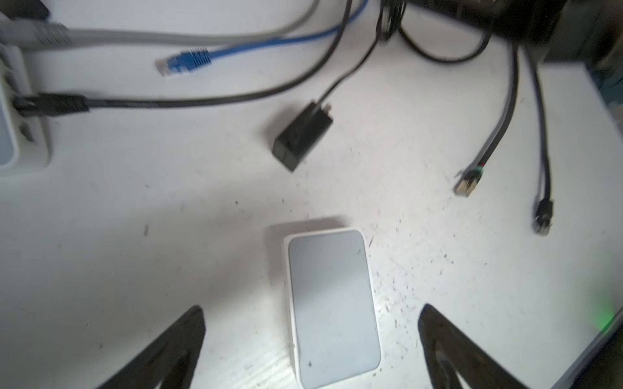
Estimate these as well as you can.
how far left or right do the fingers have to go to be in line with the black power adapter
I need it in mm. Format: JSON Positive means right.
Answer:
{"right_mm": 1}
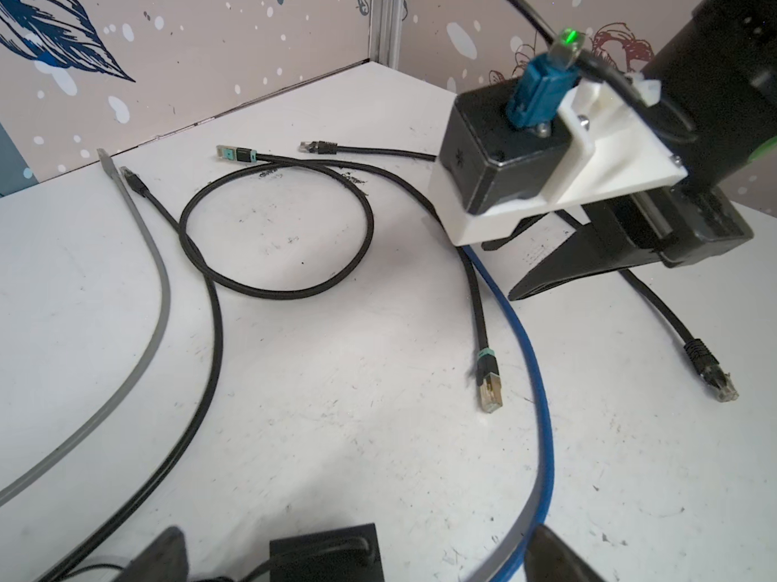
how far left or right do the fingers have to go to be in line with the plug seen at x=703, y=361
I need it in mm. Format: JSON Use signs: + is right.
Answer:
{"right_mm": 251}
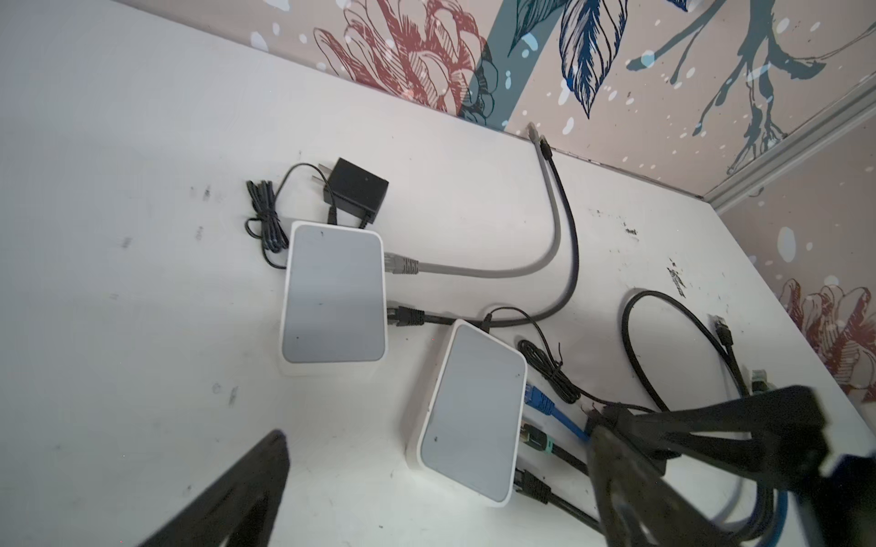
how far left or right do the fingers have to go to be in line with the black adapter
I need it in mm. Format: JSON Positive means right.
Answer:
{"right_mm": -66}
